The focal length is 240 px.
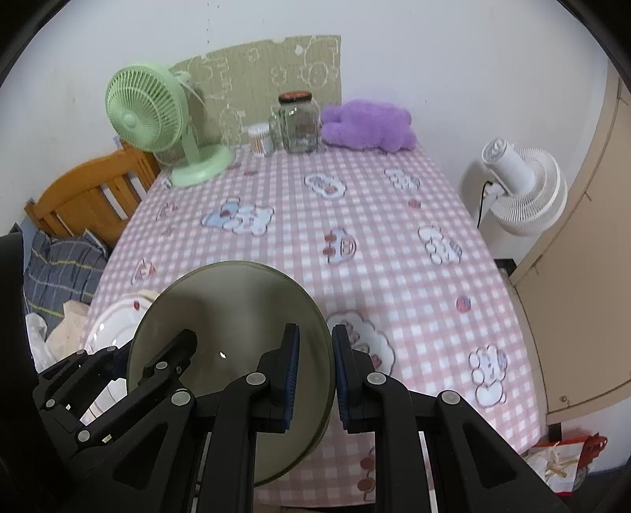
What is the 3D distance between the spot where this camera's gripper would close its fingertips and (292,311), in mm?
19

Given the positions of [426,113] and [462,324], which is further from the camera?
[426,113]

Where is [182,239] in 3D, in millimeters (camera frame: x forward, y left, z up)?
(382, 232, 55)

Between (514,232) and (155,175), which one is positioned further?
(155,175)

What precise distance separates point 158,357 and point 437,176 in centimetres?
54.9

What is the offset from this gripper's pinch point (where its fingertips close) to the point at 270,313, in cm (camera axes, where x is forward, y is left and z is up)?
(1.2, 2.6, 1.1)

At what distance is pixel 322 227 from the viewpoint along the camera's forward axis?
0.374 m

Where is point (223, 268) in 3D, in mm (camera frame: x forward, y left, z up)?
(143, 56, 1)

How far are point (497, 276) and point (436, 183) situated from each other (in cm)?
23.2

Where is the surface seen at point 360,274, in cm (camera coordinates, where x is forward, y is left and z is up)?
(31.9, -6.3, -0.5)

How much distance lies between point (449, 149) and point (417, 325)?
614mm

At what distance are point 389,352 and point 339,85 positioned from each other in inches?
22.89

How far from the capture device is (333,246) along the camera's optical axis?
0.349m

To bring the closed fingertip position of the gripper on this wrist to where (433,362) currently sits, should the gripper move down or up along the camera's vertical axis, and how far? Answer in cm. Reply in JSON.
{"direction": "down", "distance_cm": 7.0}

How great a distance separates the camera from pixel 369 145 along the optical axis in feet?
1.636

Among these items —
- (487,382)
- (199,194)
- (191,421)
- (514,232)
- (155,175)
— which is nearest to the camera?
(191,421)

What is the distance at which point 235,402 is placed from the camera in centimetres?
6.6

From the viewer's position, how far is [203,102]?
467mm

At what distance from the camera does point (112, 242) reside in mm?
806

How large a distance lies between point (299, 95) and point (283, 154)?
0.150m

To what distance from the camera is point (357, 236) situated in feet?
1.175

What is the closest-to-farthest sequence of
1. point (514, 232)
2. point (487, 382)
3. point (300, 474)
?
point (300, 474), point (487, 382), point (514, 232)

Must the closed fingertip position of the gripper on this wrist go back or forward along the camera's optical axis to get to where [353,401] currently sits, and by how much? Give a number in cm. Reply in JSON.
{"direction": "back", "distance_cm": 5.8}

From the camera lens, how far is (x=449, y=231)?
0.355 meters

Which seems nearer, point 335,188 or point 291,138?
point 335,188

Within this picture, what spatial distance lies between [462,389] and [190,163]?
680 mm

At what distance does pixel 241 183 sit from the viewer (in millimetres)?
462
